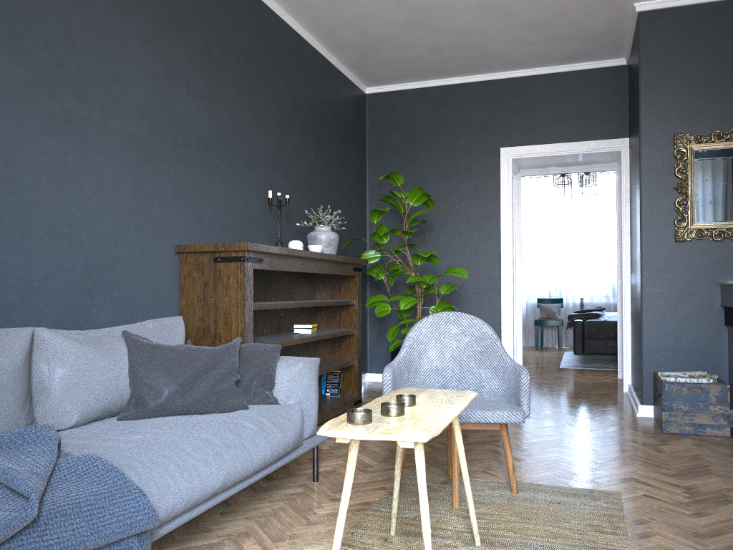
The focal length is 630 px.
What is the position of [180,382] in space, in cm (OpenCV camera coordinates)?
(-73, 38, 248)

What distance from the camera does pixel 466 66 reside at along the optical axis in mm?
5892

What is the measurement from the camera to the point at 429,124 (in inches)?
248

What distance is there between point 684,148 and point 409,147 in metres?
2.65

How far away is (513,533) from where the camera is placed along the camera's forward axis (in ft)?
7.78

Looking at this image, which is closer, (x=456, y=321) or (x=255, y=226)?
(x=456, y=321)

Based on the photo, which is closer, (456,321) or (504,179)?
(456,321)

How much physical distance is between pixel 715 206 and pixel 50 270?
13.8ft

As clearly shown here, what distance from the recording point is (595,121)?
581cm

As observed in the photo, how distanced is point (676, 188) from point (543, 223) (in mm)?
5841

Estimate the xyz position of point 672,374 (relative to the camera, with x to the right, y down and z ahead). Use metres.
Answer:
(2.06, 0.60, 4.28)

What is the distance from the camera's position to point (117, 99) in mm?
3051

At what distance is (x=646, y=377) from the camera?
4603 millimetres

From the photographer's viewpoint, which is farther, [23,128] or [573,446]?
[573,446]

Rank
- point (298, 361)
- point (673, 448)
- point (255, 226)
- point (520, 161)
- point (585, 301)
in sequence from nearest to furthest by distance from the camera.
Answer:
point (298, 361), point (673, 448), point (255, 226), point (520, 161), point (585, 301)

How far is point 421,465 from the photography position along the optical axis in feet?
5.64

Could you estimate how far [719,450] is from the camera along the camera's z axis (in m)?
3.61

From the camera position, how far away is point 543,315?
998 cm

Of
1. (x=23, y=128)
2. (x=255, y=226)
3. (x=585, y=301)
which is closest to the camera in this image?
(x=23, y=128)

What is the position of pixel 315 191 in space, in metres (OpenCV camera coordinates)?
(-0.43, -0.78, 5.28)

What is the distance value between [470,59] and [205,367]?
425 cm

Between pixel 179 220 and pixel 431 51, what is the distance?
3.08m

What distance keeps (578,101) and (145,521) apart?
5.43 metres
